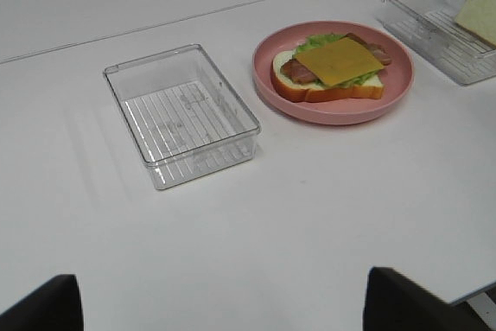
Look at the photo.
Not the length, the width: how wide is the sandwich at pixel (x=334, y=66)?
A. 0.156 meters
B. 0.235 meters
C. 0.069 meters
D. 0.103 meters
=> A. 0.156 meters
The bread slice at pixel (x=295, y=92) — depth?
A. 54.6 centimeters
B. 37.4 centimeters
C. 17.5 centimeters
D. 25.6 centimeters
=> A. 54.6 centimeters
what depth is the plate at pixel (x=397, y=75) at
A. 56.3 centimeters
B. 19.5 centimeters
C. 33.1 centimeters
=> A. 56.3 centimeters
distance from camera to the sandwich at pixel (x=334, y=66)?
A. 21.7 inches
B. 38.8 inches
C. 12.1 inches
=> A. 21.7 inches
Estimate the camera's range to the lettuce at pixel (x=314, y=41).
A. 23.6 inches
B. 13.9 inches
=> A. 23.6 inches
